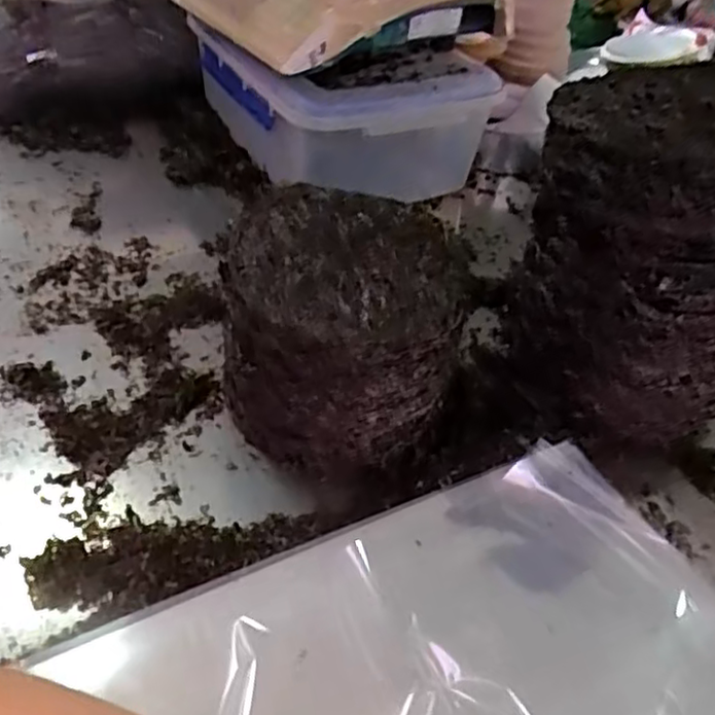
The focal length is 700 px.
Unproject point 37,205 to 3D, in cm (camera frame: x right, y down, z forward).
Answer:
(-39.8, -18.9, 84.6)

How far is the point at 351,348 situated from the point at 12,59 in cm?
79.7

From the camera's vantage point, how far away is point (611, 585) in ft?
1.782

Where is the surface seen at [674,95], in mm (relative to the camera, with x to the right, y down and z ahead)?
(245, -204, 575)

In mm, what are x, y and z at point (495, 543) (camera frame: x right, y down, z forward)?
(106, 145, 553)

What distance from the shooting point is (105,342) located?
672 mm

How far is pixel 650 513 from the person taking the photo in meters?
0.604

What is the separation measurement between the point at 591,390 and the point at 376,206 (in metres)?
0.243

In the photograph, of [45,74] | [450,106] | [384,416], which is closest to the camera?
[384,416]

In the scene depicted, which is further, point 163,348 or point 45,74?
point 45,74

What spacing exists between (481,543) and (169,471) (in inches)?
10.13

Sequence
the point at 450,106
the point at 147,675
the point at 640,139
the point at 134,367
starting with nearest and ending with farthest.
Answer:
1. the point at 147,675
2. the point at 640,139
3. the point at 134,367
4. the point at 450,106

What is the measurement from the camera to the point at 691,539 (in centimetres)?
58.9

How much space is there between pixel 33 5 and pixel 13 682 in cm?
96.3

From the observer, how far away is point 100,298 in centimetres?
72.1

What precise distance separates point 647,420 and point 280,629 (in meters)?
0.369

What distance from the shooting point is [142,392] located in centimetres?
63.2

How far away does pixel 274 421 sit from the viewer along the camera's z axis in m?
0.572

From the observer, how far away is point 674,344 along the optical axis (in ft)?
1.848

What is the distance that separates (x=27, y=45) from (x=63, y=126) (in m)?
0.114

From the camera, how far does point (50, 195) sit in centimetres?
86.0

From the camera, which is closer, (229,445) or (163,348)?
(229,445)

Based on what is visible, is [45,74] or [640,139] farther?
[45,74]
